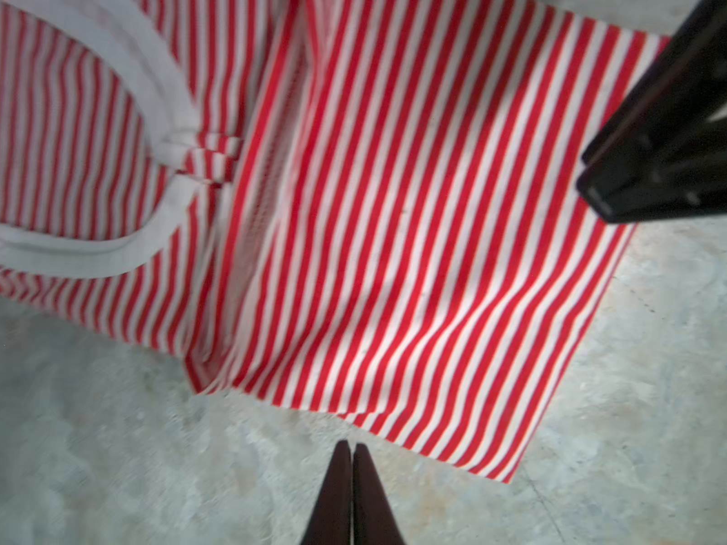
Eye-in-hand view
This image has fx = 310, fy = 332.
the surface at column 510, row 452 depth (from camera): 17.5cm
the surface at column 77, row 27 depth (from camera): 15.9cm
the surface at column 471, row 374 depth (from camera): 16.9cm
the surface at column 380, row 312 depth (from camera): 16.3cm
the surface at column 103, row 111 depth (from camera): 16.4cm
